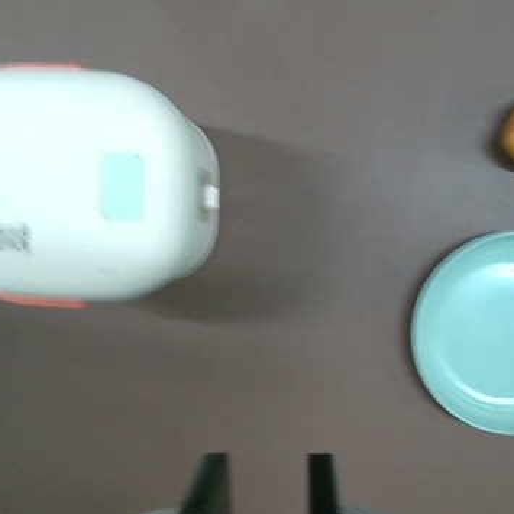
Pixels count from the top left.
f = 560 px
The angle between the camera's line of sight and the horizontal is 82°.
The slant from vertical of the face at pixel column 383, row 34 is 90°.
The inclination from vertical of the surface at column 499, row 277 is 88°.
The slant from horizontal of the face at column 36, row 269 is 22°.
